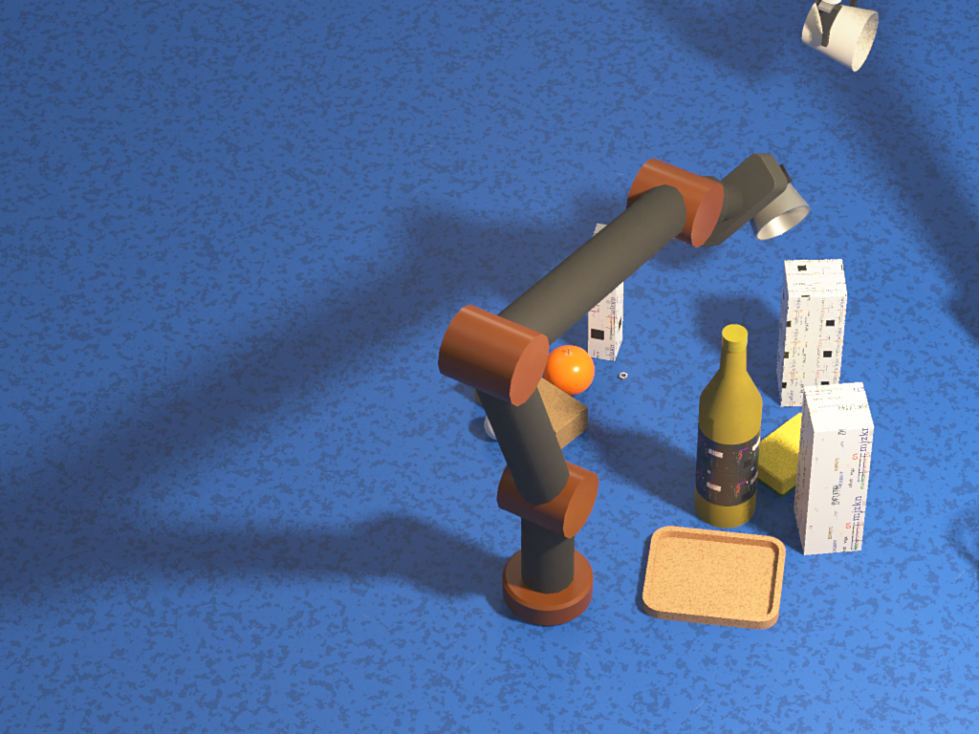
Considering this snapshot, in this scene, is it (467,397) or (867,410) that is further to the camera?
(467,397)

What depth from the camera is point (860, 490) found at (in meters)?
3.894

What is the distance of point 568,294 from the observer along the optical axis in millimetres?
3608

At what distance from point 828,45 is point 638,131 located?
389 mm

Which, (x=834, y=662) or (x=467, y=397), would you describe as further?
(x=467, y=397)

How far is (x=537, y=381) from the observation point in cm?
351.9

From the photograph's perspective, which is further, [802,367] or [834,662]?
[802,367]

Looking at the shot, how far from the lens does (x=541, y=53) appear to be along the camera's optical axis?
4658 mm

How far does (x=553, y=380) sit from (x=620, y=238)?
1.386 feet

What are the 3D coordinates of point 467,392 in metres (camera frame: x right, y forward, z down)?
(-0.029, 4.174, 0.033)

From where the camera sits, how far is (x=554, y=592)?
12.737ft

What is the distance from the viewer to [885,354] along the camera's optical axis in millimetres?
4214

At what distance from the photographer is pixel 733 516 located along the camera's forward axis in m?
3.988

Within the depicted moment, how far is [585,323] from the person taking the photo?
426.2 centimetres

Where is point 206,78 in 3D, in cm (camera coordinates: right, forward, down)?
(-40.4, 462.6, -41.3)

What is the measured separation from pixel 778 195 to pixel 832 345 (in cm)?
20.6

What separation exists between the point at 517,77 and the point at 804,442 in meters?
0.946
